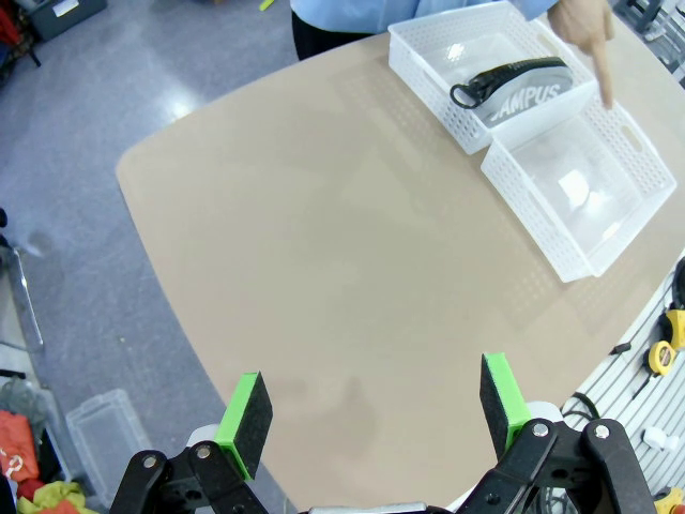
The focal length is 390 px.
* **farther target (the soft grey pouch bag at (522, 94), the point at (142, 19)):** The point at (142, 19)
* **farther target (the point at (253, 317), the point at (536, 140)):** The point at (536, 140)
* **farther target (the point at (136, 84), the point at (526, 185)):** The point at (136, 84)
